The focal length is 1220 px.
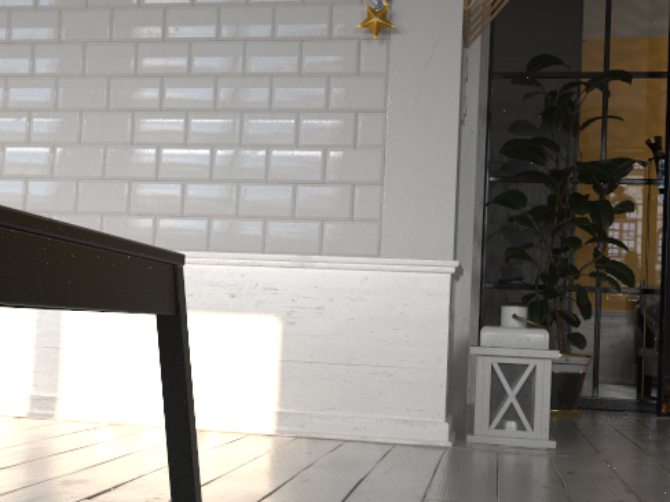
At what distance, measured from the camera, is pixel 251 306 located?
4072 mm

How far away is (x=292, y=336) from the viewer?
159 inches

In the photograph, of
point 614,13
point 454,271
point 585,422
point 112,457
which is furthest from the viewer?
point 614,13

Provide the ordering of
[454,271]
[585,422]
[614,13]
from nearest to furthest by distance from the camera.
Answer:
[454,271] → [585,422] → [614,13]

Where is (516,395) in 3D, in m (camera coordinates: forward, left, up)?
(4.17, -0.60, -0.48)

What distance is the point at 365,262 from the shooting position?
4.01m

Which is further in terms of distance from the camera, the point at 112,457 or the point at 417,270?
the point at 417,270

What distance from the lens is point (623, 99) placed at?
265 inches

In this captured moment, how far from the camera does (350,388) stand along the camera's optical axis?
4.01m

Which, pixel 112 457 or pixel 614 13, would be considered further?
pixel 614 13

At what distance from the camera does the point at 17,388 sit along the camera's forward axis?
416 cm

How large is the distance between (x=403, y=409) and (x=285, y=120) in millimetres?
1027

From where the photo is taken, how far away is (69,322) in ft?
13.6

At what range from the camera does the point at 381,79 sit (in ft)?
13.3

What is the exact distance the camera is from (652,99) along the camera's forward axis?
6.71m

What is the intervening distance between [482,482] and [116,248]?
181cm

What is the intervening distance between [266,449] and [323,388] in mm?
515

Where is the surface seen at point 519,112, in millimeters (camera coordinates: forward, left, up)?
(6793, -988, 753)

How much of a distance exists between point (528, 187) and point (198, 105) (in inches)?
120

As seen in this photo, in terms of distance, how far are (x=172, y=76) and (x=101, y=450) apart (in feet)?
4.80

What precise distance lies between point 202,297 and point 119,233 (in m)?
0.37

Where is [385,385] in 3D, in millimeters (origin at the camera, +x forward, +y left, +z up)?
(3996, -162, -438)

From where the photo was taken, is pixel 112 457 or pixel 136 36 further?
pixel 136 36
